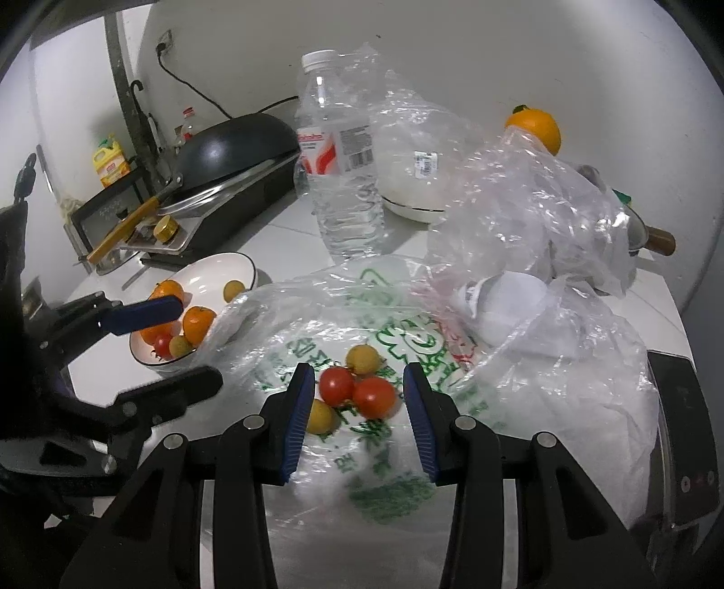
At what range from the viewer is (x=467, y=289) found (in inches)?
6.67

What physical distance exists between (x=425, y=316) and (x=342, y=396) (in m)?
0.093

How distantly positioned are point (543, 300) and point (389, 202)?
0.235m

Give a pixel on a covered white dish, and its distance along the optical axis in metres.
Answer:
(416, 199), 0.313 metres

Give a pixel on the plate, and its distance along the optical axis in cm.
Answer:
[213,271], 32.7 cm

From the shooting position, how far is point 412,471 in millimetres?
142

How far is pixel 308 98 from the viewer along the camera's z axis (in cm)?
20.1

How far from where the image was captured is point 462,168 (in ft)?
0.606

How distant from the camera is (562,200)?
0.399ft

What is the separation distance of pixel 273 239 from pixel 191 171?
0.233 m

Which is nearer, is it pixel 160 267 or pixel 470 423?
pixel 470 423

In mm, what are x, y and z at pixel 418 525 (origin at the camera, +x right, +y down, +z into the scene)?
(34, 129, 114)

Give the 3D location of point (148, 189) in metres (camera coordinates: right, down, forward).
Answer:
(-0.872, -0.442, 0.852)

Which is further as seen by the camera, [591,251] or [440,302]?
[440,302]

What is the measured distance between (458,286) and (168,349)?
0.879 ft

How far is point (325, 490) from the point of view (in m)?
0.141

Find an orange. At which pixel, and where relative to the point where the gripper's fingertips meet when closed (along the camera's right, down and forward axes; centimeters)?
[536,128], offset (26.1, -28.1, 16.3)

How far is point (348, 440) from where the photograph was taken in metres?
0.167

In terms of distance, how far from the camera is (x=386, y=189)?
13.15 inches

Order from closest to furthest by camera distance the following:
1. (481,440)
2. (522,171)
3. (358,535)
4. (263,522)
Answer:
(263,522), (481,440), (358,535), (522,171)
